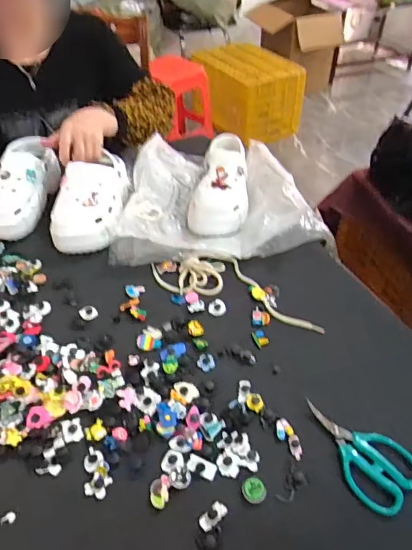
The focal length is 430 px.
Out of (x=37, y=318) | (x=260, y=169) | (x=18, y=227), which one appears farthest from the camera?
(x=260, y=169)

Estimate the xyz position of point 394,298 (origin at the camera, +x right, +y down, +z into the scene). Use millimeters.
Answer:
(742, 93, 1658)

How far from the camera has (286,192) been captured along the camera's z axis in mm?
753

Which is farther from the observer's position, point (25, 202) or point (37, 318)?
point (25, 202)

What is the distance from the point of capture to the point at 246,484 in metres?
0.492

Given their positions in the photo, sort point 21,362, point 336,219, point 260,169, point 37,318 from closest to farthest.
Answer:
point 21,362 < point 37,318 < point 260,169 < point 336,219

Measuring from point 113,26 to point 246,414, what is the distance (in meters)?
1.323

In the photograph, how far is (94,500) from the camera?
489 mm

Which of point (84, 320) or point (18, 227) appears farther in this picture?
point (18, 227)

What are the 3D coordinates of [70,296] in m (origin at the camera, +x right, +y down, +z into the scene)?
(-0.221, 0.035, 0.716)

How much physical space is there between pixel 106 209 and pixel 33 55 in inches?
18.32

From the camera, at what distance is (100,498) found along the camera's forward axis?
490 millimetres

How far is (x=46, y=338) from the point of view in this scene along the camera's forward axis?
2.125 ft

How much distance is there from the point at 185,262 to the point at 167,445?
321mm

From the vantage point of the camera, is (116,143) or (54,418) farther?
(116,143)

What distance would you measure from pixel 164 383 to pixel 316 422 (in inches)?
8.09

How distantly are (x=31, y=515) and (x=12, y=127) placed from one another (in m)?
0.877

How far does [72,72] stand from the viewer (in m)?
1.007

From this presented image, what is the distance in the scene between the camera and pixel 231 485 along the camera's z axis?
1.619 feet

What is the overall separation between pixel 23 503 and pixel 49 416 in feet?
0.326

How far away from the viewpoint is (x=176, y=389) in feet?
1.924

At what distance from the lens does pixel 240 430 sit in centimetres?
53.8

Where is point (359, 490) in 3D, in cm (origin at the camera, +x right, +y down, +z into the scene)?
(17.6, 24.6, 48.4)
